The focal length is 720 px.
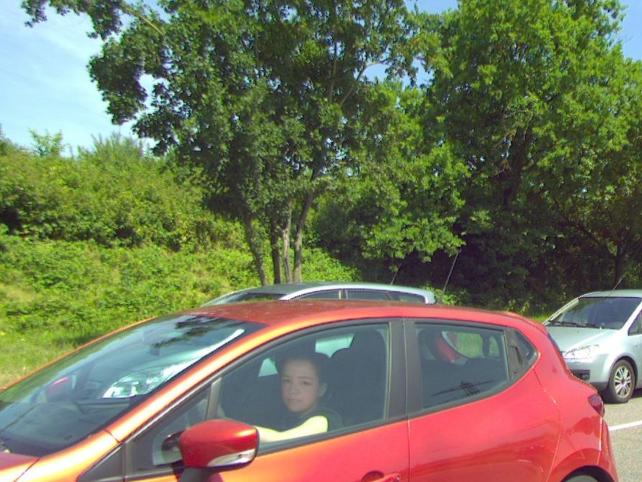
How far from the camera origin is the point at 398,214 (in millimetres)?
25877

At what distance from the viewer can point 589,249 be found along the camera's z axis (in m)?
39.4

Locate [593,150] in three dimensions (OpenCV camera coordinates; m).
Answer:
(9.83, -3.15, 25.19)

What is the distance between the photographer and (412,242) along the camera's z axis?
2437cm

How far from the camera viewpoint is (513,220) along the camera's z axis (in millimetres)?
28933

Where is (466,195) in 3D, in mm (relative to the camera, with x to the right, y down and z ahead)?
(5815, -1750, 28219)

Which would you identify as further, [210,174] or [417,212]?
[417,212]

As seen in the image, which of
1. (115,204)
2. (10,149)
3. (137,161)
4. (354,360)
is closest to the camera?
(354,360)

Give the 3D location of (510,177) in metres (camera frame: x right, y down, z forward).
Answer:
(7.50, -2.43, 27.86)

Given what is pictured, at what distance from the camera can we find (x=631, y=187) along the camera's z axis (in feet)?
96.8

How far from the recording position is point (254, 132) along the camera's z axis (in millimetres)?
12112

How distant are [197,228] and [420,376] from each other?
838 inches

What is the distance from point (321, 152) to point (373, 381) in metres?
9.43

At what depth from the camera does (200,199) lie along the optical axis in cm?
1273

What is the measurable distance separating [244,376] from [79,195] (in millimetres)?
20755

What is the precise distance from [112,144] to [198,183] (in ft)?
50.4

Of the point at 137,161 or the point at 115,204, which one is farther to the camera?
the point at 137,161

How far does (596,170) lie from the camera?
989 inches

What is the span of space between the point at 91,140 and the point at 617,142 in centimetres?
1817

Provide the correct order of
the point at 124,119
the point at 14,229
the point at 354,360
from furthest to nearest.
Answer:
the point at 14,229, the point at 124,119, the point at 354,360

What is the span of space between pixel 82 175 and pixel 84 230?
264 cm

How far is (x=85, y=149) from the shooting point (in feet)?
89.8

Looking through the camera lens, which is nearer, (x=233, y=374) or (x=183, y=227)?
(x=233, y=374)
